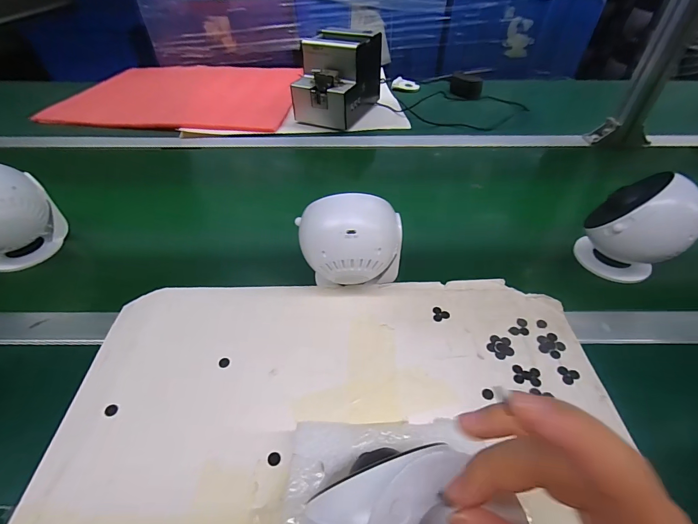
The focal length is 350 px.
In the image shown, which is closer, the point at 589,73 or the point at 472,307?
the point at 472,307

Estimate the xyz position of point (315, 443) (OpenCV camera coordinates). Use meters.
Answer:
(-0.025, 0.136, 0.266)

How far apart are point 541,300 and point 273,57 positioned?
3.202 feet

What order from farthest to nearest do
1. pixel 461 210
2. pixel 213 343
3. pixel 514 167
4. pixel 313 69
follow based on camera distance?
pixel 461 210
pixel 514 167
pixel 313 69
pixel 213 343

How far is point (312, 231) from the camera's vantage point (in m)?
0.365

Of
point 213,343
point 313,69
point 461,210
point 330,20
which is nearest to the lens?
point 213,343

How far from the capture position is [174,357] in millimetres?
357

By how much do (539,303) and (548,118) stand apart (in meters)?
0.543

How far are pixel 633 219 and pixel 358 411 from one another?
1.156 feet

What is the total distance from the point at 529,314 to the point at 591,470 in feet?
1.034

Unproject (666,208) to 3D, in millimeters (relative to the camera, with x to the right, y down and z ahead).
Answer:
(335, -56, 375)

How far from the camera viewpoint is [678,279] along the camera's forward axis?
1.011 metres

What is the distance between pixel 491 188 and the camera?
1.120 metres

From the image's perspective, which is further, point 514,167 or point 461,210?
point 461,210

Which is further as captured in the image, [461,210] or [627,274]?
[461,210]

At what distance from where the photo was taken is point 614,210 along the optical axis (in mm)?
405

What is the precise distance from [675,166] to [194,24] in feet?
4.534

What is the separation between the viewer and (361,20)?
0.964 m

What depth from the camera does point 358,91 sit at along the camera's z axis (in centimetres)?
72.8

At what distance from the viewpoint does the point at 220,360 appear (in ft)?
1.174

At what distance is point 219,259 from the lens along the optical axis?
135.3 cm

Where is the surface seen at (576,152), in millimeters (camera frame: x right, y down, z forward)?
(592, -285, 922)

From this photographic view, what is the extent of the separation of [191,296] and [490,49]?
109.5 cm
